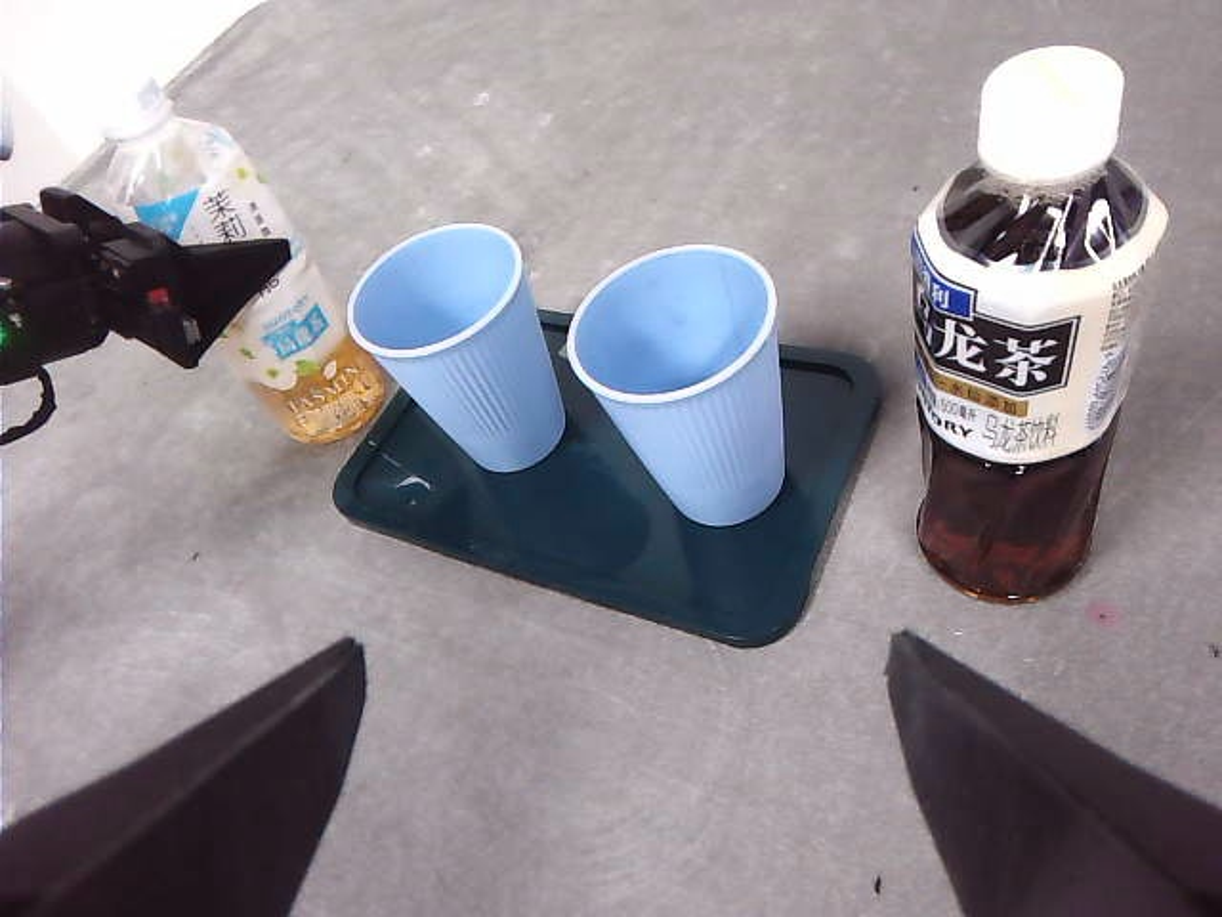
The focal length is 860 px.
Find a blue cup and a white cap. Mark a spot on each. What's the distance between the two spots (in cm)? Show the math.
Blue cup: at (443, 314), depth ≈ 42.4 cm
White cap: at (1051, 104), depth ≈ 20.0 cm
Difference across the image ≈ 18.8 cm
Depth difference = 42.4 − 20.0 = 22.4 cm
Distance = √(difference across the image² + depth difference²) = √(18.8² + 22.4²) = 29.2 cm
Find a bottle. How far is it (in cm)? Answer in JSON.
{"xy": [1033, 247], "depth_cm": 21.3}
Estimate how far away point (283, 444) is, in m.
0.510
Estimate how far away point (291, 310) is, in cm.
43.7
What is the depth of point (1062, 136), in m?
0.199
